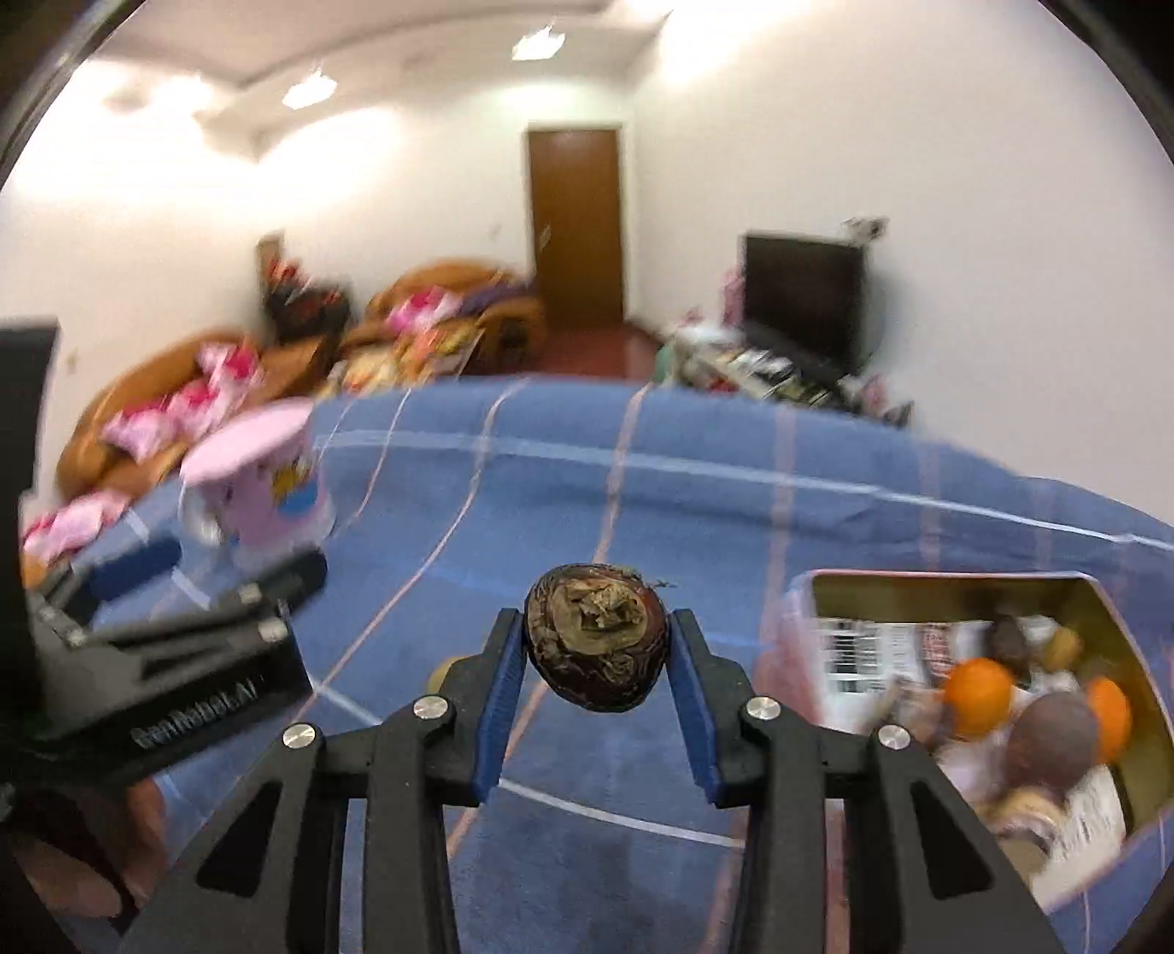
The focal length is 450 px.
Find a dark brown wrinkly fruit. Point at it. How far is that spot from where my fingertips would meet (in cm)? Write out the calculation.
Where the fingertips would meet: pixel (595, 629), depth: about 12.9 cm
Dark brown wrinkly fruit: pixel (596, 637), depth: about 10.4 cm
Ahead = object depth - fingertip depth = 10.4 - 12.9 = -2.5 cm
Right of the fingertips: about 0.0 cm
Down from the fingertips: about -0.5 cm
Straight-line distance = sqrt(ahead^2 + right^2 + down^2) = sqrt((-2.5)^2 + 0.0^2 + (-0.5)^2) = 2.5 cm
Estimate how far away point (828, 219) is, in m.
1.289
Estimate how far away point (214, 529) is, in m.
0.248
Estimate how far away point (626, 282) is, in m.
3.934
